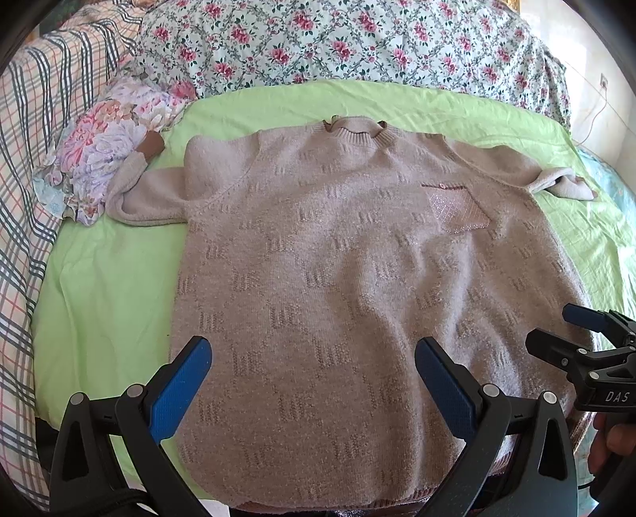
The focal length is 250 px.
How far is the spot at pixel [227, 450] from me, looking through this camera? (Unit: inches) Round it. 5 in
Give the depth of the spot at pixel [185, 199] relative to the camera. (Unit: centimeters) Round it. 29 cm
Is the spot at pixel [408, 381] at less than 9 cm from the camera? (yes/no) No
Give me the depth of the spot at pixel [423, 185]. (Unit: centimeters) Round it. 28 cm
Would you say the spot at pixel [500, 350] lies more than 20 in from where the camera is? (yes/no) No
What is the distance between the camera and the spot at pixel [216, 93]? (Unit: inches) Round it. 19 in
